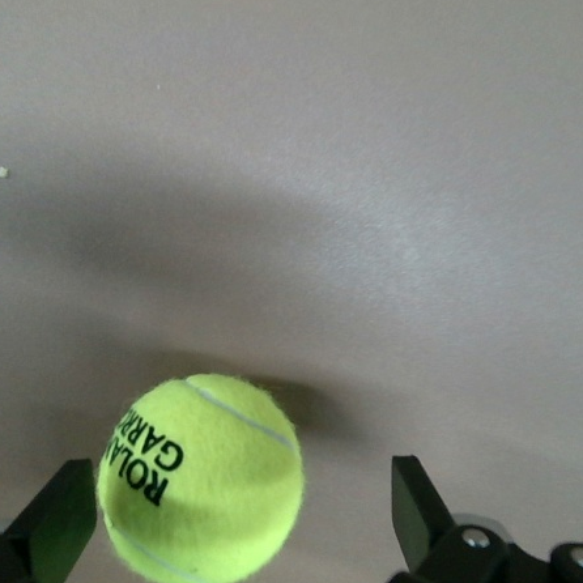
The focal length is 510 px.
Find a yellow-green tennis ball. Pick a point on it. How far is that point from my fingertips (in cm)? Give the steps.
Where the fingertips would meet: at (244, 470), depth ≈ 16.4 cm
Yellow-green tennis ball: at (200, 473), depth ≈ 14.2 cm
Forward = object depth − fingertip depth = 14.2 − 16.4 = -2.2 cm
Right of the fingertips ≈ -1.1 cm
Down from the fingertips ≈ -0.7 cm
Distance = √(forward² + right² + down²) = √((-2.2)² + (-1.1)² + (-0.7)²) = 2.6 cm
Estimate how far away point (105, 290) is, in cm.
19.4
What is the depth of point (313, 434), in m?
0.203
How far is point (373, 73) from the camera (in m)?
0.188
